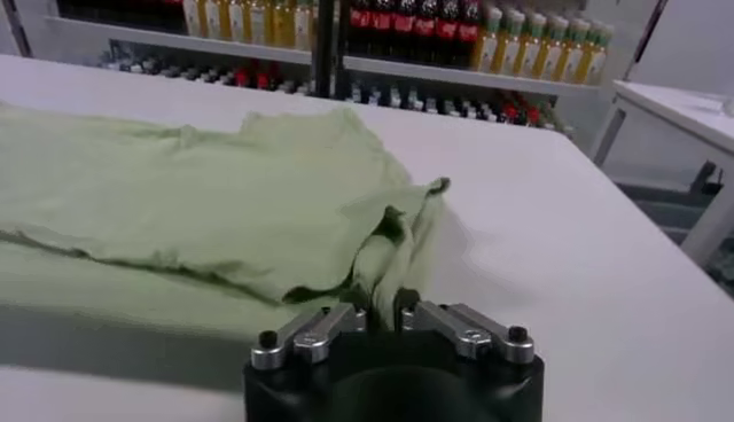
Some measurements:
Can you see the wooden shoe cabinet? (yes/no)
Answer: No.
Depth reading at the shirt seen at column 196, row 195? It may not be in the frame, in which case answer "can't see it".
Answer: 14.0in.
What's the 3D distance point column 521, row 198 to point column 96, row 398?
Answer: 16.4in.
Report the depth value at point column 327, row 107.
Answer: 24.7in.
